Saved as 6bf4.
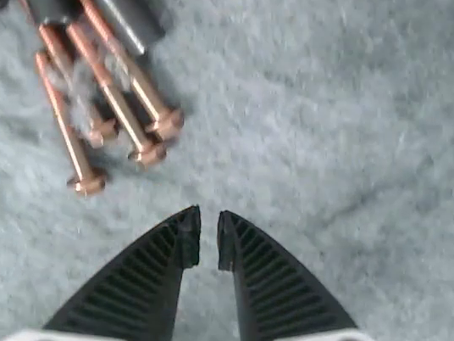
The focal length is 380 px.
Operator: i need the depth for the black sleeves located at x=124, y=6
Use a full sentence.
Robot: In camera coordinates, the black sleeves located at x=124, y=6 have a depth of 16.8 cm.
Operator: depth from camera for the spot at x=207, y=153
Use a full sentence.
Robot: The range from the camera to the spot at x=207, y=153 is 20.9 cm.
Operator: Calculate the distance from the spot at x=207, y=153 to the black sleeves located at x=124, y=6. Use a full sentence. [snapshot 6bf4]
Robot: Between the spot at x=207, y=153 and the black sleeves located at x=124, y=6, the distance is 8.3 cm.
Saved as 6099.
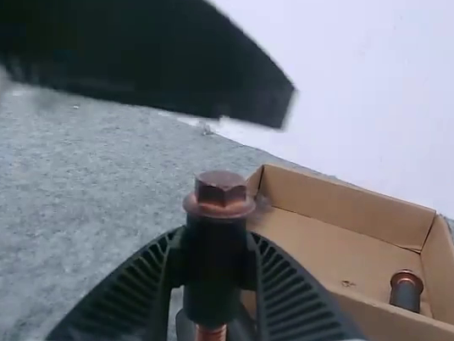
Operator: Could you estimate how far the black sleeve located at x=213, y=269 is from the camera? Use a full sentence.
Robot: Along the camera's viewing axis, the black sleeve located at x=213, y=269 is 10.9 cm out.
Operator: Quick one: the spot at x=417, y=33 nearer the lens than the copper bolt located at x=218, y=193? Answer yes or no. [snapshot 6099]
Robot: no
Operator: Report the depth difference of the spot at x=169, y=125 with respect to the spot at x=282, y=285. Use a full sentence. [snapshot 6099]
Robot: Along the optical axis, the spot at x=169, y=125 lies beyond the spot at x=282, y=285 by 44.5 cm.
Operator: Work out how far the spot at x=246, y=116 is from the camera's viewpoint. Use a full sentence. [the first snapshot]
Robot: The spot at x=246, y=116 has a depth from the camera of 19.8 cm.
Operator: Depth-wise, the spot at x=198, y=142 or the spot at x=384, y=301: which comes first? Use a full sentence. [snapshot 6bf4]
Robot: The nearer to the camera, of the spot at x=198, y=142 and the spot at x=384, y=301, is the spot at x=198, y=142.
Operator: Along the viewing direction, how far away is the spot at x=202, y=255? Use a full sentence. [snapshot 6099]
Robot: The scene depth at the spot at x=202, y=255 is 10.8 cm.
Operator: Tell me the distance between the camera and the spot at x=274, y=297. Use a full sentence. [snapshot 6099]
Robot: The image puts the spot at x=274, y=297 at a depth of 9.1 cm.
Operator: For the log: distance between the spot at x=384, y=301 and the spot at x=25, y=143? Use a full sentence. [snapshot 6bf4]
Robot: From the spot at x=384, y=301 to the spot at x=25, y=143 it is 24.1 cm.
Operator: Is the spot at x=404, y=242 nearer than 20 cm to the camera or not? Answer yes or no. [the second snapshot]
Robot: no
